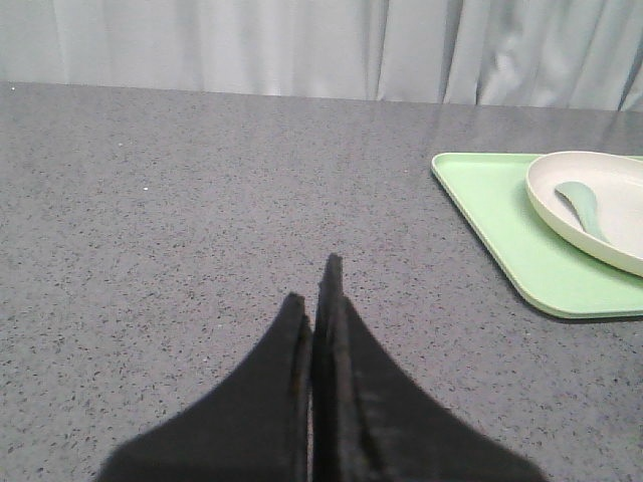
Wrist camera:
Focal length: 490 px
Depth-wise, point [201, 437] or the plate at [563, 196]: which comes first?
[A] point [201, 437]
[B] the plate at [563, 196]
A
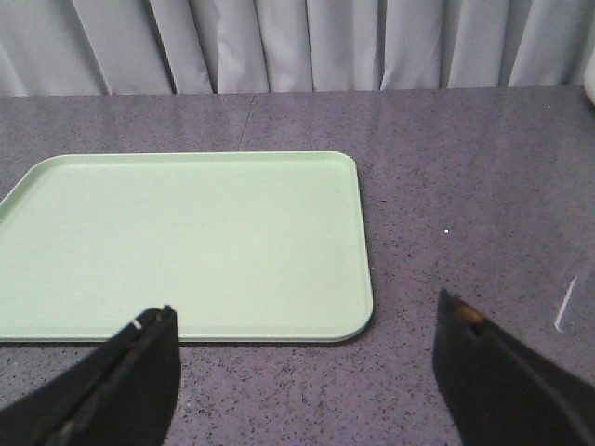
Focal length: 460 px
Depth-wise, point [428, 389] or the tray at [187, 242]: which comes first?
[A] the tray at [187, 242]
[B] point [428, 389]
B
